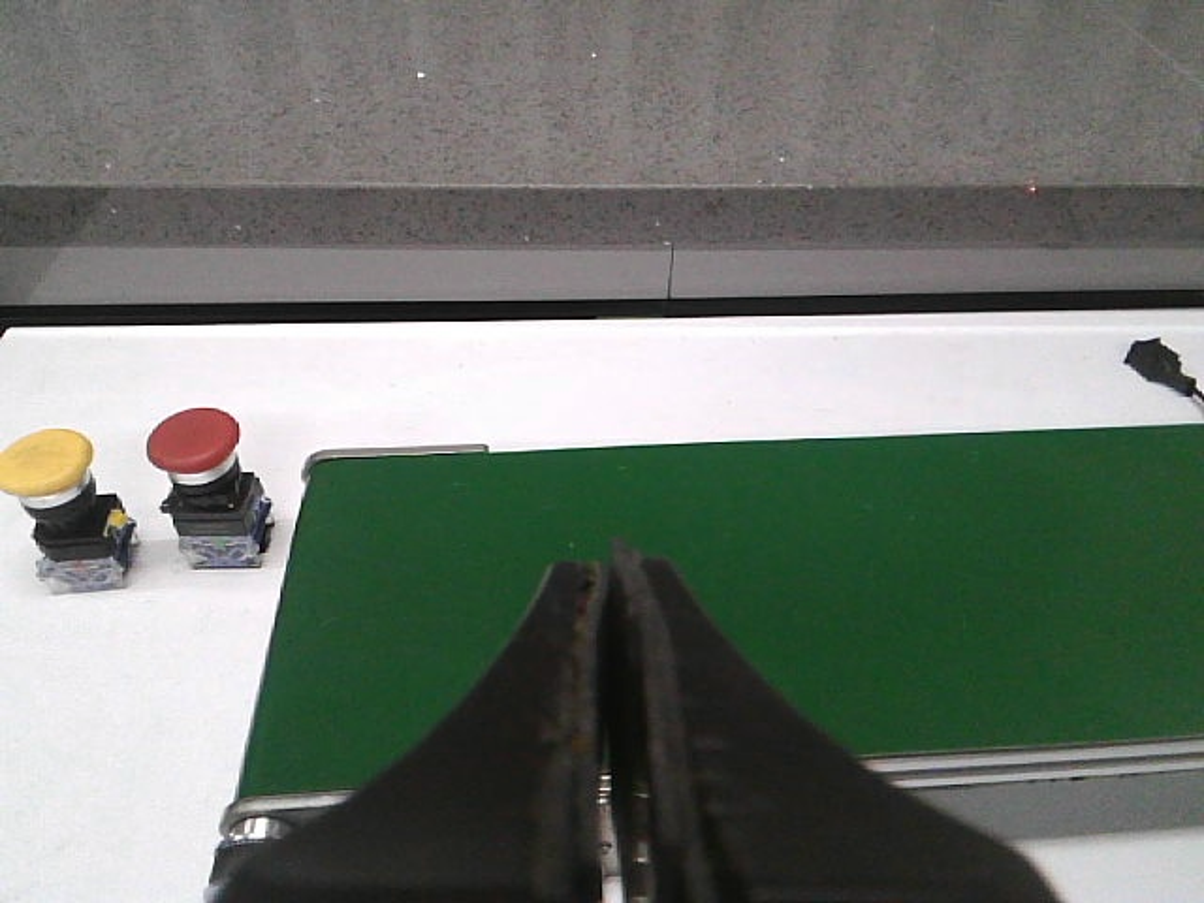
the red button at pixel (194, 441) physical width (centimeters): 4
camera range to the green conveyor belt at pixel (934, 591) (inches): 14
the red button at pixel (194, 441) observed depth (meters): 0.40
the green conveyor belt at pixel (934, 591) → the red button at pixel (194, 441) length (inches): 12
